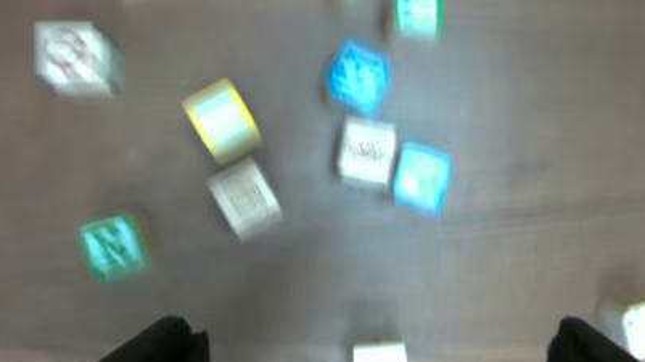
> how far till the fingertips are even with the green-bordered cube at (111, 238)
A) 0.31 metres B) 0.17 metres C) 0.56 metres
B) 0.17 metres
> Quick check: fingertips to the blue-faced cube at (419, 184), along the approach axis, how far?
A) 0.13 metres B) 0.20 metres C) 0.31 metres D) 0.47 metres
B) 0.20 metres
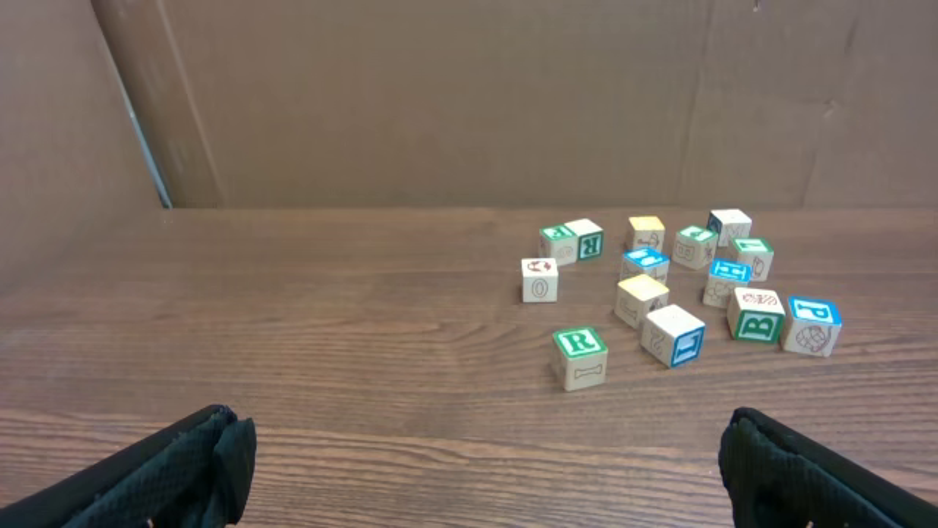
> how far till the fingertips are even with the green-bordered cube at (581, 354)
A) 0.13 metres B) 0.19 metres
B) 0.19 metres
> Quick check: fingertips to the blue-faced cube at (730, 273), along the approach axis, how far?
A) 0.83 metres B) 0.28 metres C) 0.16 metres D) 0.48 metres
B) 0.28 metres
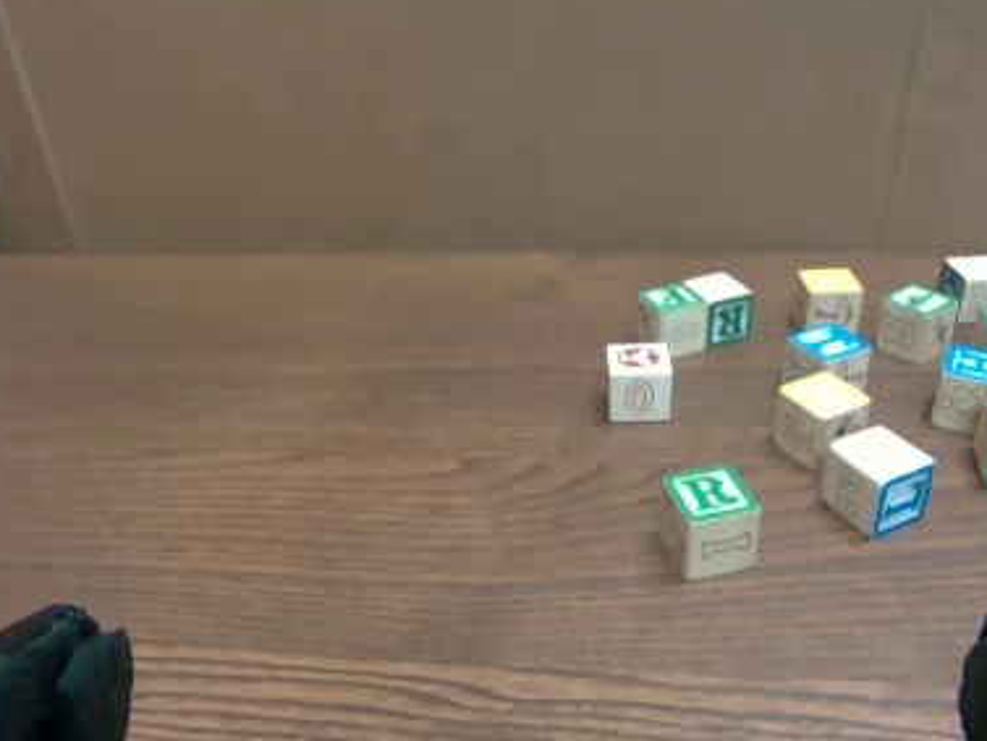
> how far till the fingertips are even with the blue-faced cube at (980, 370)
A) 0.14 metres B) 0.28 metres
B) 0.28 metres
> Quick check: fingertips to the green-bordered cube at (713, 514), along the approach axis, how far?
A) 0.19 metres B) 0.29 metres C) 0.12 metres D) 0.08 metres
A) 0.19 metres
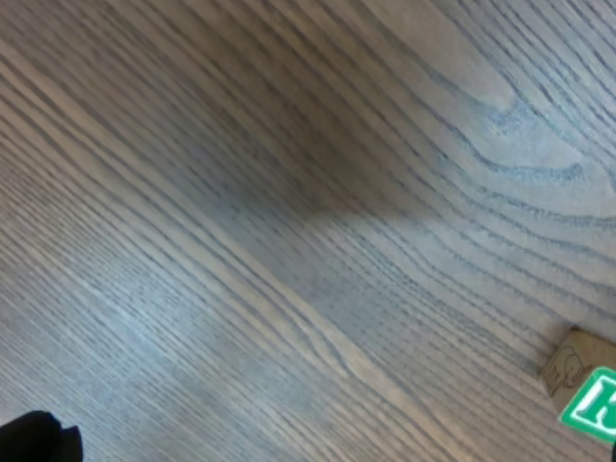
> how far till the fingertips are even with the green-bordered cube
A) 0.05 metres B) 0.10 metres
B) 0.10 metres
